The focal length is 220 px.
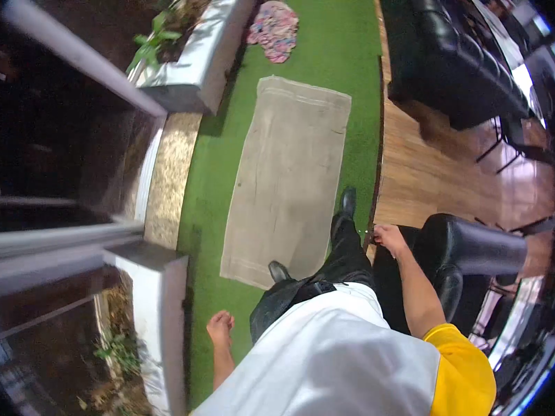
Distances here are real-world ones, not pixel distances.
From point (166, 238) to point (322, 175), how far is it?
1120mm

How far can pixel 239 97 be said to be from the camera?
51.33 inches

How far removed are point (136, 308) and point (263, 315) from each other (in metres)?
0.858

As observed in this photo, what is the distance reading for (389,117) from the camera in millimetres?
1282

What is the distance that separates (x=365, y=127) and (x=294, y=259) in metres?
0.973

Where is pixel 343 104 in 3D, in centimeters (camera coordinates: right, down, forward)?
(45.1, -69.7, 128.4)

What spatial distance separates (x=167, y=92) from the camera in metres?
1.095

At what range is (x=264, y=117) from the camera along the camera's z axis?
1314 mm

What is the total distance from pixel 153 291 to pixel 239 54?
1641 millimetres

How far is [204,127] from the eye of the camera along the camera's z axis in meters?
1.307

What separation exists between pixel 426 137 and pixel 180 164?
5.921 ft

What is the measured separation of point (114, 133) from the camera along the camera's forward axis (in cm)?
133.6

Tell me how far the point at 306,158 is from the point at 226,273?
2.934 feet

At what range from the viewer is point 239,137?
132.3 cm

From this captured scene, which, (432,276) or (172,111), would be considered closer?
(432,276)

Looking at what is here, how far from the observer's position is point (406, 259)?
481 millimetres

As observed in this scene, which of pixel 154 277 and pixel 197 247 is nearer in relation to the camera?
pixel 154 277

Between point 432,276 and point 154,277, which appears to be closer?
point 432,276

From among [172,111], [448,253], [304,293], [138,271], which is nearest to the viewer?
[304,293]

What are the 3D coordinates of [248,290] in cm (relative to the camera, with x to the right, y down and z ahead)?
(-17.8, 52.3, 128.0)

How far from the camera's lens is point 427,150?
1.283 meters

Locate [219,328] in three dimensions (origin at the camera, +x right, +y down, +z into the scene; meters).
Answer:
(-0.166, 0.357, 0.543)

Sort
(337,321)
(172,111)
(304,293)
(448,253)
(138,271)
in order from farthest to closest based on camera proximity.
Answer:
(172,111) > (138,271) > (448,253) > (304,293) > (337,321)
